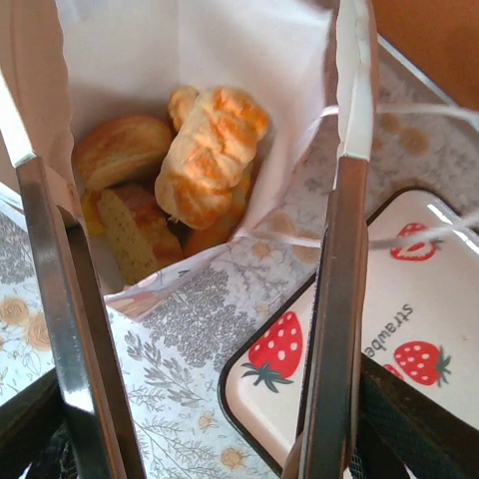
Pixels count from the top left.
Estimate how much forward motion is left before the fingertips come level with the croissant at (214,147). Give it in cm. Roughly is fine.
22
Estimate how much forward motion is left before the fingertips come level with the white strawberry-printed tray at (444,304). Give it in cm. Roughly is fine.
29
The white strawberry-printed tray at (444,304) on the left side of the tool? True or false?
False.
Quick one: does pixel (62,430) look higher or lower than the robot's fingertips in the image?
Lower.
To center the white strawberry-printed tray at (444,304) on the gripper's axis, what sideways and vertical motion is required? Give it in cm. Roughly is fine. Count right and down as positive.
27, 19
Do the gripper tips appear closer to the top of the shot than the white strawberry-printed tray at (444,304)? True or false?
False.
